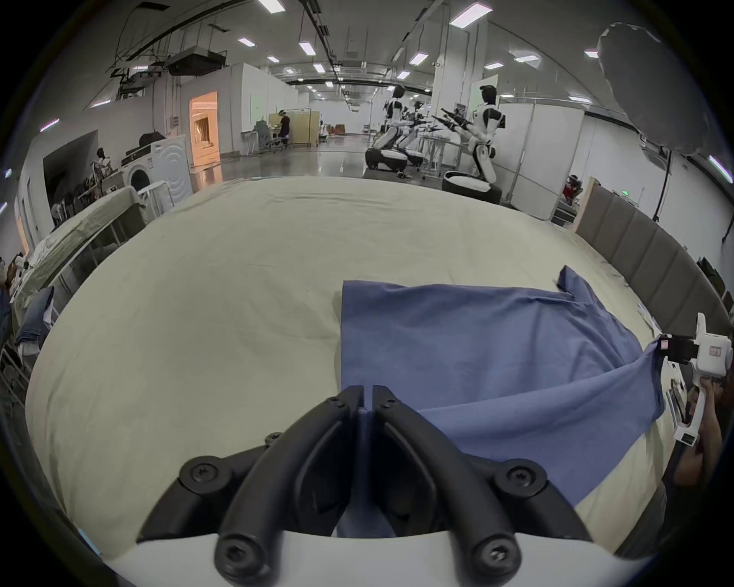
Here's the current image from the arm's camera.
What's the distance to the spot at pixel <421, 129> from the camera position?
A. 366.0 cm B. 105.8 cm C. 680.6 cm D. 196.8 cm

A.

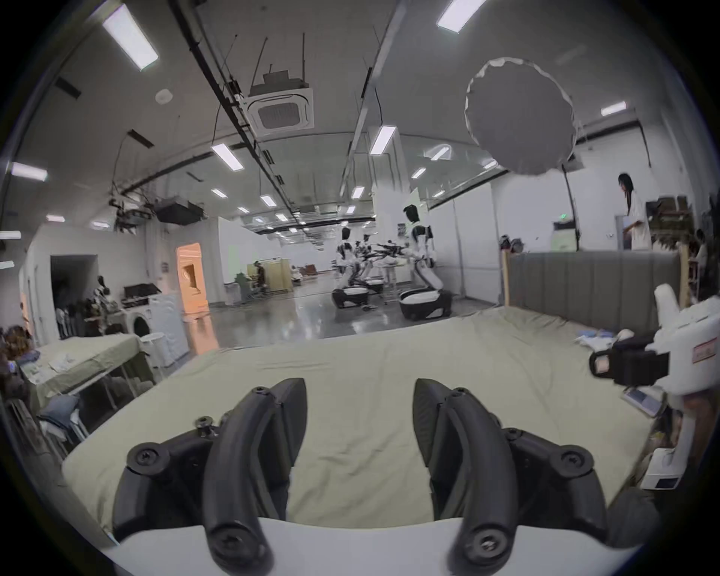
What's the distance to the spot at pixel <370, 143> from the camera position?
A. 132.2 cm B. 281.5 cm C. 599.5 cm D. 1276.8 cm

C.

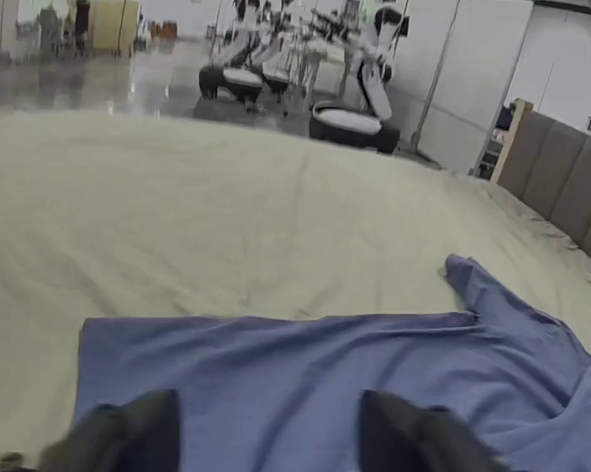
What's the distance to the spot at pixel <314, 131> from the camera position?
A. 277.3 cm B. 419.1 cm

A.

